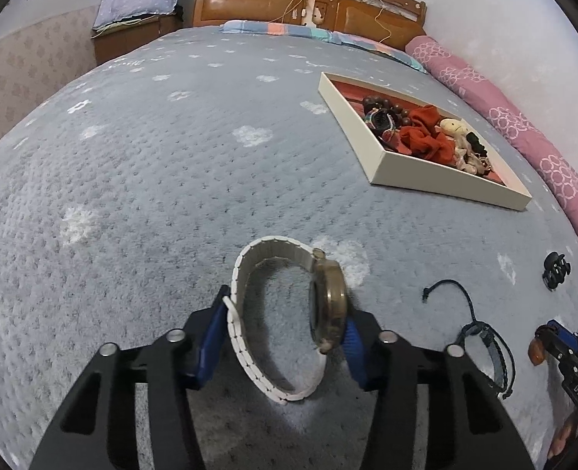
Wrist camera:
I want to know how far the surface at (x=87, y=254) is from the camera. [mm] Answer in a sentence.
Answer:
The surface at (x=87, y=254) appears at a camera distance of 111 millimetres.
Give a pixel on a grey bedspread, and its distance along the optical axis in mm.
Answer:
(x=146, y=179), 159 millimetres
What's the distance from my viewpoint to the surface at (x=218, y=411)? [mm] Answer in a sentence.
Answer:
Looking through the camera, the surface at (x=218, y=411) is about 83 millimetres away.
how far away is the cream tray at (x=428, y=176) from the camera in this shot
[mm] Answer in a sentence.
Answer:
The z-distance from the camera to the cream tray at (x=428, y=176) is 189 millimetres.
